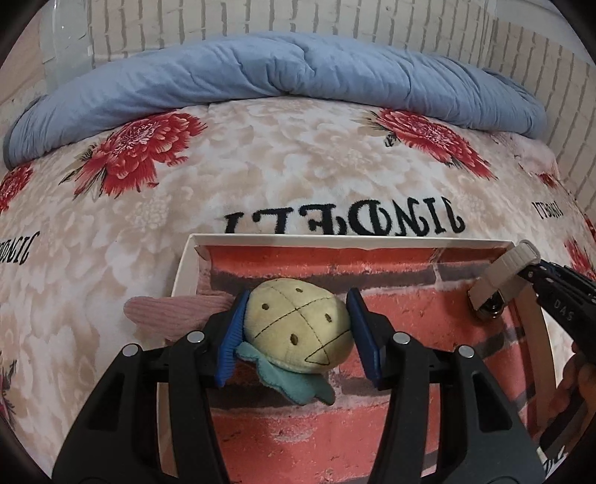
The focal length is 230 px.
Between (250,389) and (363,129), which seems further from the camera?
(363,129)

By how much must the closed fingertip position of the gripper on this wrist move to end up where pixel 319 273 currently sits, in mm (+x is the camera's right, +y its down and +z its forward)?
(17, -7, 45)

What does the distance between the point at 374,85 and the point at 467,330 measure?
1.614ft

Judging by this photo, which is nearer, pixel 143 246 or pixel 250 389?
pixel 250 389

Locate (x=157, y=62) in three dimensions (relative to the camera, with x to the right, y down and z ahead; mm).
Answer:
(-306, -381, 320)

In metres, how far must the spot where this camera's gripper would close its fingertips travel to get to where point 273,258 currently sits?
0.04

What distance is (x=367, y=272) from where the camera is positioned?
0.18 metres

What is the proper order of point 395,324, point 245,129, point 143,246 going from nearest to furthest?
point 395,324 → point 143,246 → point 245,129

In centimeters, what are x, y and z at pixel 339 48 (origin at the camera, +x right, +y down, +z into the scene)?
(10.1, -45.3, 40.9)

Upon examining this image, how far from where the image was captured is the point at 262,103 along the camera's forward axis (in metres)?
0.40

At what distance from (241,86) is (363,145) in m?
0.28

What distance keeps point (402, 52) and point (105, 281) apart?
814mm

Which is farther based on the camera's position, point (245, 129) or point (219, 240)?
point (245, 129)

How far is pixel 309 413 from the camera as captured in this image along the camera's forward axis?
0.11 metres

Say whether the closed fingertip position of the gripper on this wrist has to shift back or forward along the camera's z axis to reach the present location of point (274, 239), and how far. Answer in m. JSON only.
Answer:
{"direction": "forward", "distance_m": 0.028}

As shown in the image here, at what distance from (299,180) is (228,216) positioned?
88 mm

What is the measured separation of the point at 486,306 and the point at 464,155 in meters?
0.35

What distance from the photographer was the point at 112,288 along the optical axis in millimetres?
145

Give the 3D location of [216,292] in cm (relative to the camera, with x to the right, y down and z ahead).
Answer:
(-5.9, 4.1, 15.7)

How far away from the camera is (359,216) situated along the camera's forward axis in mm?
217

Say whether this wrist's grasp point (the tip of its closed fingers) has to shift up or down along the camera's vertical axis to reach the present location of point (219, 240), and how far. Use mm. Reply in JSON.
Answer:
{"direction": "up", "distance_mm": 32}

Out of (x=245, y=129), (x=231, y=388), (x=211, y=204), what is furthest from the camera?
(x=245, y=129)

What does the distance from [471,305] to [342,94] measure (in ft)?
1.50

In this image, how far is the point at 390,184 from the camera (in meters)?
0.26

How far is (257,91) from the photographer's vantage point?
1.319ft

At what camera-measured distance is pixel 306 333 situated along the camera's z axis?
8.9 cm

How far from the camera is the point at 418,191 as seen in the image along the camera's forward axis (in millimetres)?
254
